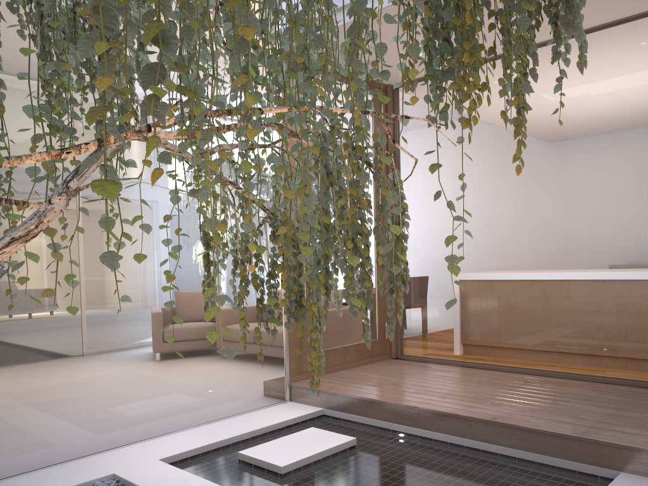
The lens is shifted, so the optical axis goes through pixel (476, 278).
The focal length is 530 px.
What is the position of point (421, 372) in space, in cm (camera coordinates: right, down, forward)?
(-40, 74, 421)

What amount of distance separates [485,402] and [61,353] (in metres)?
2.34

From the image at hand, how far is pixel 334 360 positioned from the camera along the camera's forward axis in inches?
170

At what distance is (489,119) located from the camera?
4206mm

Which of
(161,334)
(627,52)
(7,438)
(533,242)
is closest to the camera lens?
(7,438)

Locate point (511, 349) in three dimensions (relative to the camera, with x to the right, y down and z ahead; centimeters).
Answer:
(31, 55, 417)

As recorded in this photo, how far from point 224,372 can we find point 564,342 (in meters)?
2.36

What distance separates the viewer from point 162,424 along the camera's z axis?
325 centimetres

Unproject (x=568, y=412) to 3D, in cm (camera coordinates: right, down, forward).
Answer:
(55, 76, 302)

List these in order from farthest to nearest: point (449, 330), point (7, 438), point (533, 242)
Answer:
point (449, 330) > point (533, 242) > point (7, 438)

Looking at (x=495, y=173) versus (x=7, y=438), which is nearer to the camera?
(x=7, y=438)

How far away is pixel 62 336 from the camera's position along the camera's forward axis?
2.83 metres

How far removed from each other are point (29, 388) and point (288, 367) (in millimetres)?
1534

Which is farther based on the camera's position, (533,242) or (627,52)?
(533,242)

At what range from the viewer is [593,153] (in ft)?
12.2

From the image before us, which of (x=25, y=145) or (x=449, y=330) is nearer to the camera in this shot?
(x=25, y=145)

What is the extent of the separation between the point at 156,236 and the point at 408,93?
7.89ft

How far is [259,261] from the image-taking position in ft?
5.39

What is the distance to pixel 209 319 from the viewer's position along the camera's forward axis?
62cm

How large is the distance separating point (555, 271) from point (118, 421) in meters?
2.90

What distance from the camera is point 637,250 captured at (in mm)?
3565

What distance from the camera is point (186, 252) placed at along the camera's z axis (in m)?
3.35

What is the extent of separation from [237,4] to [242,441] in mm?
3277
